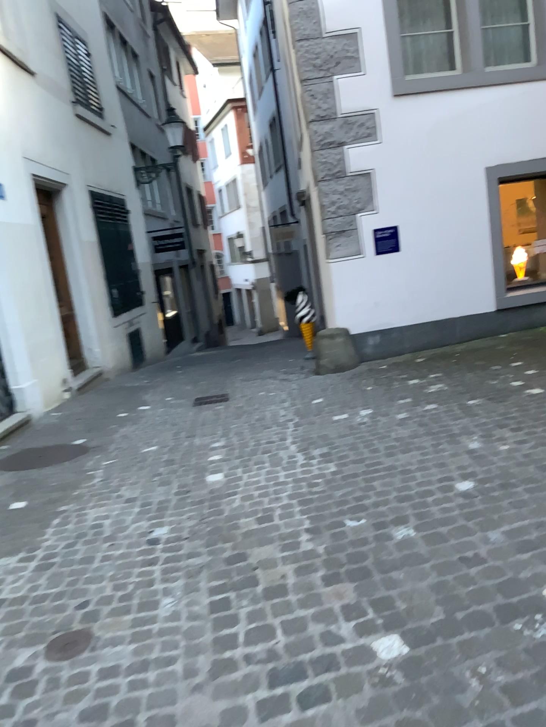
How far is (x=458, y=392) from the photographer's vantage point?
463cm

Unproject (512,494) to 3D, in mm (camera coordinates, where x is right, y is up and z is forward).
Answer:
(1065, -615, 2684)

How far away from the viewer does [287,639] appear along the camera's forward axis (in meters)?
2.00

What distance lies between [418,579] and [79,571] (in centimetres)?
150

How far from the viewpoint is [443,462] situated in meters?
3.25

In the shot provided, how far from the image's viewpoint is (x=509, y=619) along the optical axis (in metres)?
1.88

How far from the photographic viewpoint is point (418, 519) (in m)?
2.65

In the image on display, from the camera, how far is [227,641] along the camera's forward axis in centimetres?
205

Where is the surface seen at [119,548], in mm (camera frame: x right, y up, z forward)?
(-729, -924, 2900)

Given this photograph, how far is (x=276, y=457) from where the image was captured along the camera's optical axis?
12.9ft

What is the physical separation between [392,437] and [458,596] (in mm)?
1845

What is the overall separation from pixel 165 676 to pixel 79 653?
38 centimetres

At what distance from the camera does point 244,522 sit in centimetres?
298

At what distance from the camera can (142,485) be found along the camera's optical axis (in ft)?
12.4

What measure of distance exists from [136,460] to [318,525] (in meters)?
1.98

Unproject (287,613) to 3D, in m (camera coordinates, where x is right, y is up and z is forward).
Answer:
(0.05, -0.91, 2.14)

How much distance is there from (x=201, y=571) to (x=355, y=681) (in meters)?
0.98
